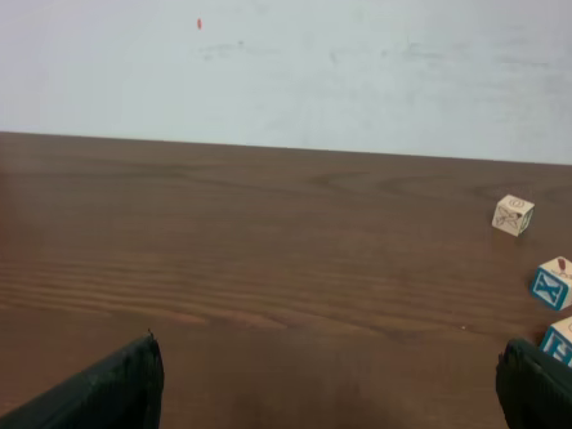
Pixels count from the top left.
The depth of pixel x=268, y=423 is 26.0 cm.
Measured from the camera, pixel x=570, y=277 is 31.8 cm away.
In this image, the depth of pixel x=85, y=416 is roughly 7.1 cm.
In camera coordinates, pixel x=349, y=126 has a depth of 60.3 cm.
From the lens, pixel x=418, y=268 is about 38.1 cm away.
Between pixel x=155, y=58 and pixel x=196, y=318, the one that comes first in depth is pixel x=196, y=318.
Measured point to point, pixel x=570, y=277 and pixel x=196, y=318 are 30.4 cm apart.
